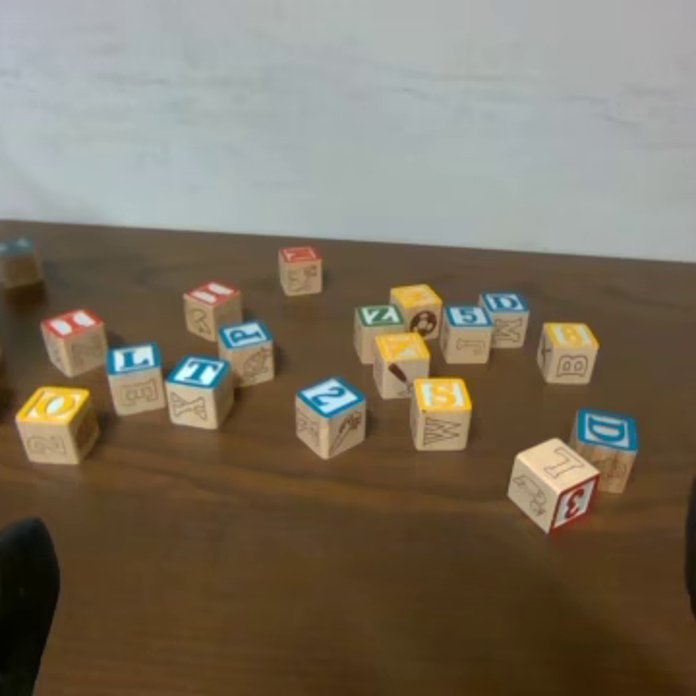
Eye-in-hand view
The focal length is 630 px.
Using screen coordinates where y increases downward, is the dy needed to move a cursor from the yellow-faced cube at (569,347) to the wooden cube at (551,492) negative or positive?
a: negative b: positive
b
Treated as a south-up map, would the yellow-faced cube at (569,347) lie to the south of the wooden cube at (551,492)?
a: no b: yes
b
